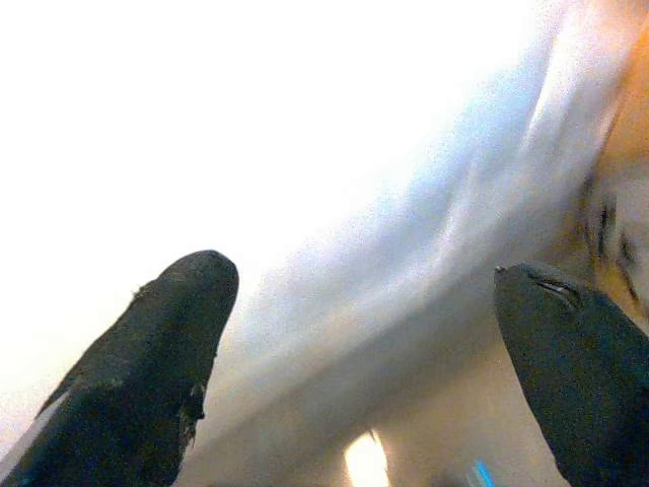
Estimate the distance from the camera to pixel [428, 91].
=> 230 millimeters or so.
Next: depth of pixel [620, 193] minus depth of pixel [349, 296].
=> Around 77 millimeters deeper.
What's the depth to pixel [351, 301]?
=> Maybe 246 millimeters.
So how far is pixel [548, 41] from pixel [409, 191]?
=> roughly 125 millimeters
Where along the depth axis is pixel [548, 41], counting from the camera?
=> I'd estimate 244 millimeters.
What's the distance between pixel [349, 296] and pixel [494, 207]?
=> 111 millimeters
How far away does pixel [409, 191] sit from the point where this was shot?
=> That's 232 millimeters.
